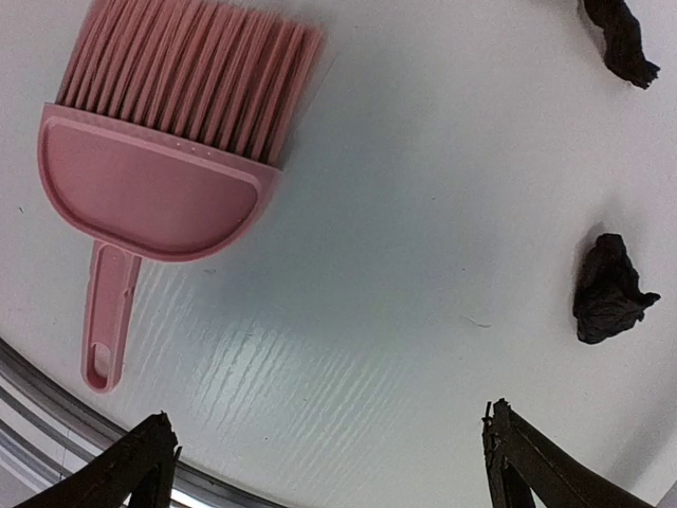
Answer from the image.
Prompt: what's the real distance pixel (577, 142) to pixel (194, 122)
[cm] Number only.
Response: 17.9

Prompt: what's the real distance pixel (382, 100) to pixel (191, 187)
[cm] Number only.
Response: 8.6

Prompt: what's the real distance pixel (266, 192) to pixel (225, 446)
[cm] Number only.
Response: 12.9

Prompt: please estimate depth for pixel (266, 192)
[cm] Number only.
Response: 14.0

Prompt: Pixel (191, 187) vs pixel (225, 446), which is nearer the lens?
Response: pixel (191, 187)

Prompt: So how far away from us is pixel (194, 122) in this picture, in cm? Number only.
Response: 13.3

Prompt: Camera distance of pixel (577, 142), in cm? Number only.
Response: 14.8

